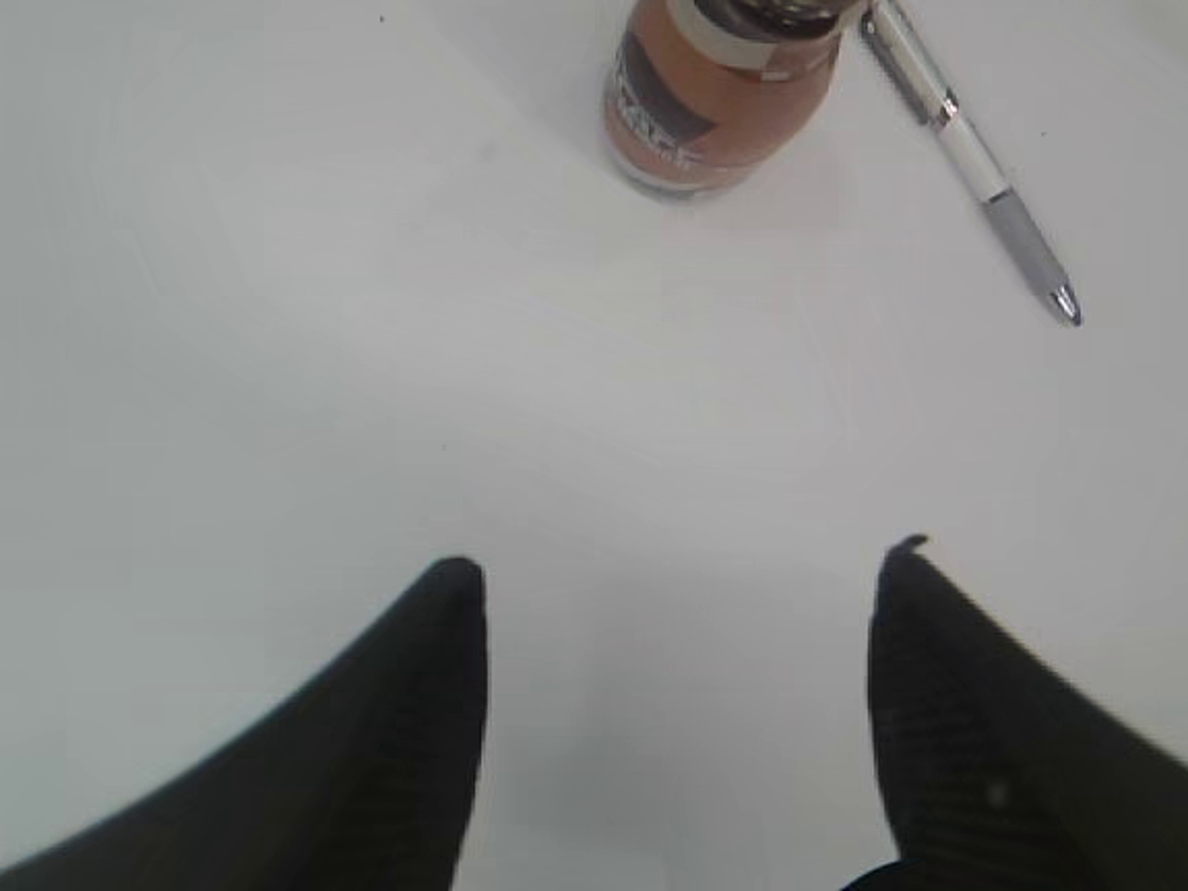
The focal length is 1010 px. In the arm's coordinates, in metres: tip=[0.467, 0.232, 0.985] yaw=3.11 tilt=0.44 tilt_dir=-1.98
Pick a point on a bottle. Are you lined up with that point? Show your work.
Bottle: at (724, 69)
Spot straight below the gripper: (557, 477)
Error right in the picture ≈ 0.031 m
Error up in the picture ≈ 0.106 m
Picture right, in the arm's axes = (cos(yaw), sin(yaw)) = (cos(3.11), sin(3.11)) = (-1.000, 0.032)
Picture up, in the arm's axes = (-sin(yaw), cos(yaw)) = (-0.032, -1.000)
Move = error right × picture right + error up × picture up = 0.031 × (-1.000, 0.032) + 0.106 × (-0.032, -1.000) = (-0.034, -0.105) m
Target = tip + move = (0.467, 0.232) + (-0.034, -0.105) = (0.433, 0.127) m
Length of the move = √((-0.034)² + (-0.105)²) = 0.110 m
Lined up (within 0.02 m)? 0.110 ≥ 0.02, so no
